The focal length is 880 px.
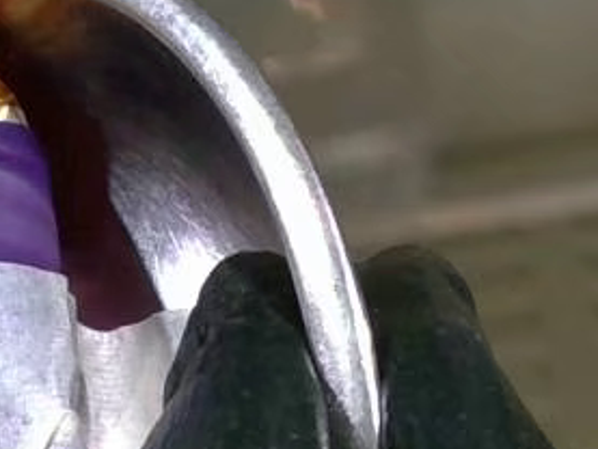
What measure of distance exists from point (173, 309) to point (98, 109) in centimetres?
3.3

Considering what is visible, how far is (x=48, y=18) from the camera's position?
0.418ft

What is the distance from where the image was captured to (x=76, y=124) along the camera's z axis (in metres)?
0.136

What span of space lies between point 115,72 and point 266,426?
0.078m

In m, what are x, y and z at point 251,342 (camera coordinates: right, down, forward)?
(-0.004, 0.010, 0.072)

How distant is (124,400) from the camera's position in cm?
12.6

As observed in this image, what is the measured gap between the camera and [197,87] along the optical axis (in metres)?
0.114

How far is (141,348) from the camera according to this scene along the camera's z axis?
131 millimetres

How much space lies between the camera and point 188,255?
0.132m

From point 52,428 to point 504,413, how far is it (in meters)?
0.053

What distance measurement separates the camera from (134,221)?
0.137 m

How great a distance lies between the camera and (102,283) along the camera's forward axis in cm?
13.8

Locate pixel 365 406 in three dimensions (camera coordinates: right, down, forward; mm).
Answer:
(5, 15, 70)

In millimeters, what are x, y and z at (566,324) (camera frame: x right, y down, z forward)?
(135, 51, 447)

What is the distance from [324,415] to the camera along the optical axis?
6.9 cm
